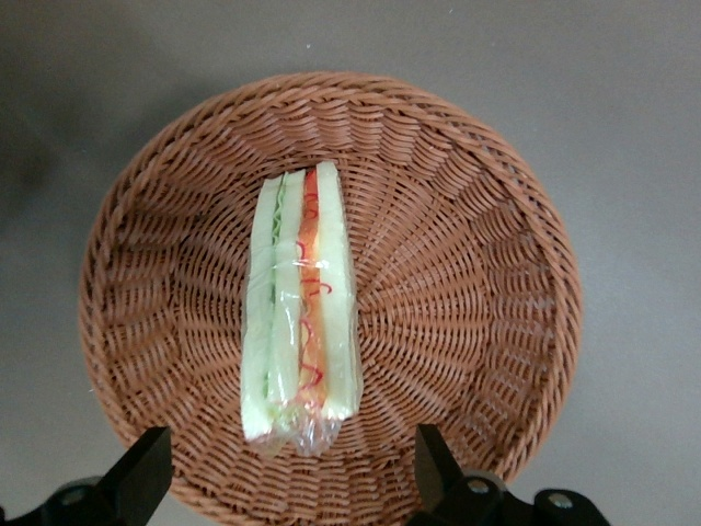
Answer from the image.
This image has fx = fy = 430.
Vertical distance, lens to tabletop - 0.289 meters
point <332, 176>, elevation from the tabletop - 0.040 meters
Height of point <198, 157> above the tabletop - 0.041 meters
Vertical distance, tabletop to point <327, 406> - 0.131 meters
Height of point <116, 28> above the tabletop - 0.000 meters
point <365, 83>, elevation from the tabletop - 0.054 meters
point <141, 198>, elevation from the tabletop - 0.050 meters
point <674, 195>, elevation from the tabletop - 0.000 meters
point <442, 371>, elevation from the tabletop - 0.018 meters
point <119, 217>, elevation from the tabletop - 0.057 meters
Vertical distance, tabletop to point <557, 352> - 0.060 meters
